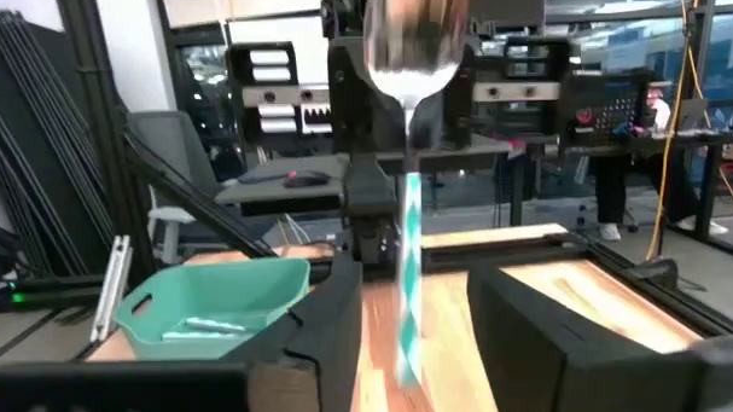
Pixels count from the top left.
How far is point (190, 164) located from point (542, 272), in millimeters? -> 2192
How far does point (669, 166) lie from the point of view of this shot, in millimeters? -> 2383
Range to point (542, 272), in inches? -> 24.1
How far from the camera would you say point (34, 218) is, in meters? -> 2.185
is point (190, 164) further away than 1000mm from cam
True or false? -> True
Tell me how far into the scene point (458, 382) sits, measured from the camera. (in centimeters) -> 39.6
